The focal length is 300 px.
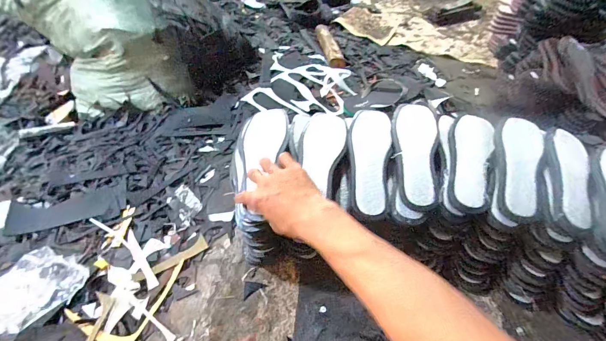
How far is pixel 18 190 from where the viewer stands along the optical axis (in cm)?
72.8

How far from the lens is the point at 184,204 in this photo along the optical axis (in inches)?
29.00

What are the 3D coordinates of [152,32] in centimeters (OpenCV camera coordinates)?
(-45.4, -41.8, 90.3)

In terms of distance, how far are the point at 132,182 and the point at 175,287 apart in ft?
0.931

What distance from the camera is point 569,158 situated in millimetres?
524

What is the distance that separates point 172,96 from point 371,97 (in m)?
0.635

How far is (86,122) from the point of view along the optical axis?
87.2cm

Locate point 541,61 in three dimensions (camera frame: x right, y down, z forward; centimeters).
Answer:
(63.2, -29.0, 78.9)

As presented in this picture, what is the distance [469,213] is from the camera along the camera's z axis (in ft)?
1.591

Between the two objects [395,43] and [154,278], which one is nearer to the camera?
[154,278]

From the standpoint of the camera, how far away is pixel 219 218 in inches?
28.84

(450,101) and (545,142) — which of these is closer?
(545,142)

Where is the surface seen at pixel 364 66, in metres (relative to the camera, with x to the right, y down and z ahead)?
(0.227, -0.388, 1.108)

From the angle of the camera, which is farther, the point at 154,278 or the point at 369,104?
the point at 369,104

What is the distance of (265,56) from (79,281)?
0.834 meters

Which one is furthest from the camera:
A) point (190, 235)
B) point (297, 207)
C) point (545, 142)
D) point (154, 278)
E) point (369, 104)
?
point (369, 104)

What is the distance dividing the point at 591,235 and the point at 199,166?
2.661 feet

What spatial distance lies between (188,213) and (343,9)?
1219mm

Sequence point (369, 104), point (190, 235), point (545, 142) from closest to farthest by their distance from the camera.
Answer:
1. point (545, 142)
2. point (190, 235)
3. point (369, 104)

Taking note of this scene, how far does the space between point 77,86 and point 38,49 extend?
0.363m

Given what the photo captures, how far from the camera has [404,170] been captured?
20.22 inches

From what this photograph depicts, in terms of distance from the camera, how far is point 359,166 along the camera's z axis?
52.6 centimetres

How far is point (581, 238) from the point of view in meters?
0.466
